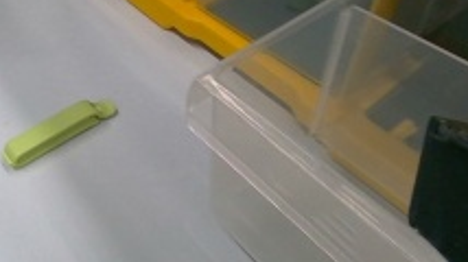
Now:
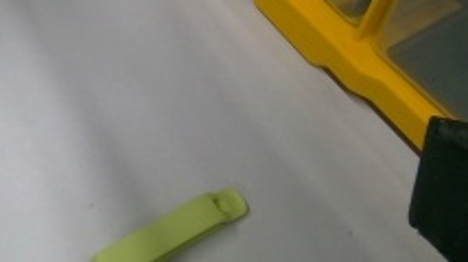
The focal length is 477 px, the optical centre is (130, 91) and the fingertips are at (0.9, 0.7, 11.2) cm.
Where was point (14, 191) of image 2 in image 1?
out of view
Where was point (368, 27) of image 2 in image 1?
out of view
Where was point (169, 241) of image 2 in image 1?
[59, 127]
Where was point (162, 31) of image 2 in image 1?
[59, 22]
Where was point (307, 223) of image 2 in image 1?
[158, 115]
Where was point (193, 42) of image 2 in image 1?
[81, 25]
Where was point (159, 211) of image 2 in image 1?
[51, 114]
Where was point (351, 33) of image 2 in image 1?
out of view
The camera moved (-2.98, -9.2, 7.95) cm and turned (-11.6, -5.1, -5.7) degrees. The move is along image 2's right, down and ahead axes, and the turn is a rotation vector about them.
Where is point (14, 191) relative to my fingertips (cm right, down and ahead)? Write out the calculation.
In image 1: out of view, so can't triangulate
Estimated depth ≈ 20.6 cm
Right of the camera = (x - centre x) * depth / focal length = (14 - 130) * 20.6 / 477 = -5.0 cm
Down from the camera = (y - centre y) * depth / focal length = (191 - 91) * 20.6 / 477 = 4.3 cm
Offset = (right, down, depth) - fingertips = (-5.0, 4.3, 20.6) - (0.9, 0.7, 11.2) = (-5.9, 3.6, 9.4) cm
Between the fingers? no
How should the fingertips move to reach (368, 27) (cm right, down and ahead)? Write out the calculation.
In image 1: out of view, so can't triangulate
Estimated depth ≈ 20.6 cm
Right of the camera = (x - centre x) * depth / focal length = (368 - 130) * 20.6 / 477 = 10.3 cm
Down from the camera = (y - centre y) * depth / focal length = (27 - 91) * 20.6 / 477 = -2.8 cm
Offset = (right, down, depth) - fingertips = (10.3, -2.8, 20.6) - (0.9, 0.7, 11.2) = (9.4, -3.5, 9.4) cm
Between the fingers? no
